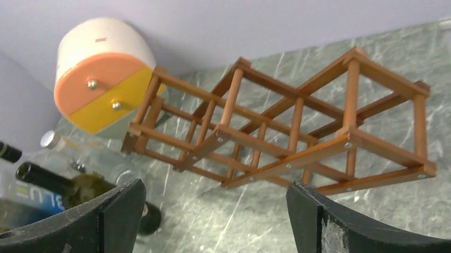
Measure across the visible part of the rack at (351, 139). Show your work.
True span ≈ 43.8 cm
Opposite edges: (123, 142), (425, 112)
Span in pixels = sqrt((425 - 123)^2 + (142 - 112)^2) = 303 px
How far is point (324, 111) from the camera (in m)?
0.43
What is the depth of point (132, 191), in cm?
13.1
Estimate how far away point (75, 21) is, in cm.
69.6
